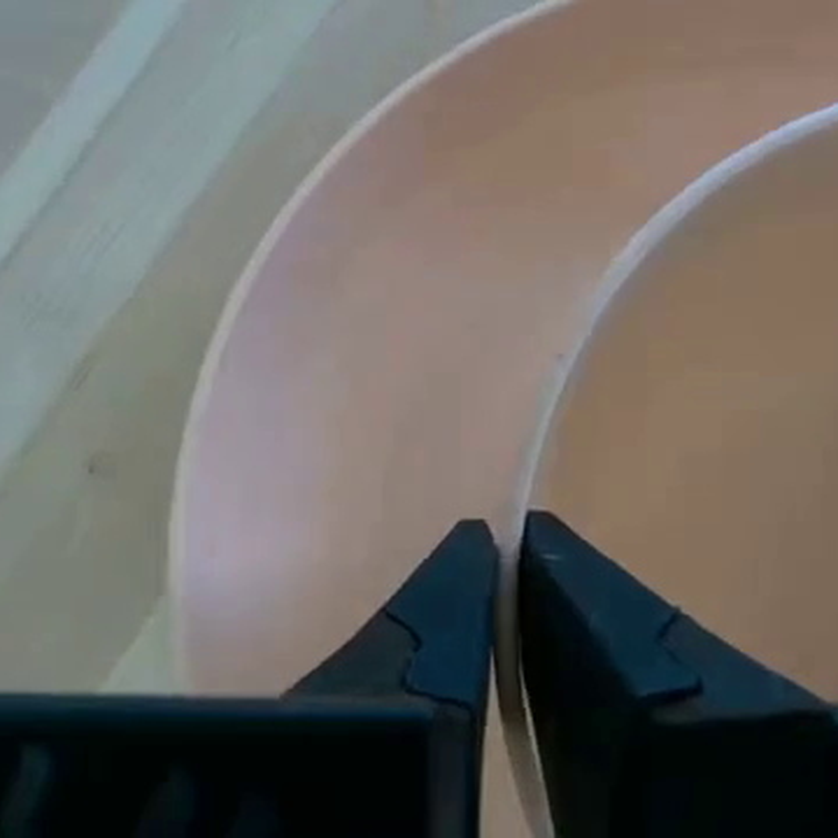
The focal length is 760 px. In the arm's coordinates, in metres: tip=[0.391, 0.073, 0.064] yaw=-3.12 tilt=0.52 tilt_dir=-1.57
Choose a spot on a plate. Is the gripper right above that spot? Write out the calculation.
Plate: pixel (343, 443)
Spot straight below the gripper: (473, 560)
Gap right in the picture ≈ -0.028 m
Gap up in the picture ≈ 0.026 m
Picture right, in the arm's axes = (cos(yaw), sin(yaw)) = (cos(-3.12), sin(-3.12)) = (-1.000, -0.022)
Picture up, in the arm's axes = (-sin(yaw), cos(yaw)) = (0.022, -1.000)
Move = gap right * picture right + gap up * picture up = -0.028 * (-1.000, -0.022) + 0.026 * (0.022, -1.000) = (0.029, -0.025) m
New position = tip + move = (0.391, 0.073) + (0.029, -0.025) = (0.420, 0.048) m
Distance to move = sqrt(0.029^2 + (-0.025)^2) = 0.038 m
Lined up (within 0.02 m)? 0.038 >= 0.02, so no
